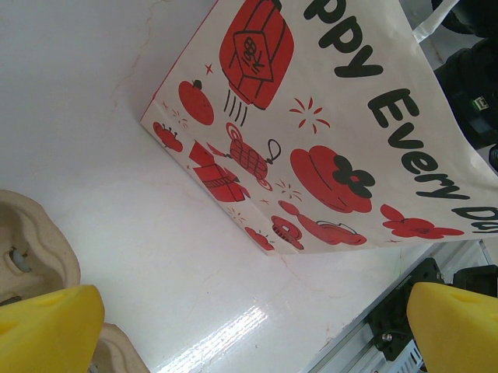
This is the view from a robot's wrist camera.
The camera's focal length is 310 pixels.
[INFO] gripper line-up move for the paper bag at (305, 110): right: 2.9 centimeters, up: 3.6 centimeters
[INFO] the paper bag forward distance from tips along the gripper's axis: 10.2 centimeters
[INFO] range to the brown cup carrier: 20.9 centimeters
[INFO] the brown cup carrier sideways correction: left: 14.7 centimeters
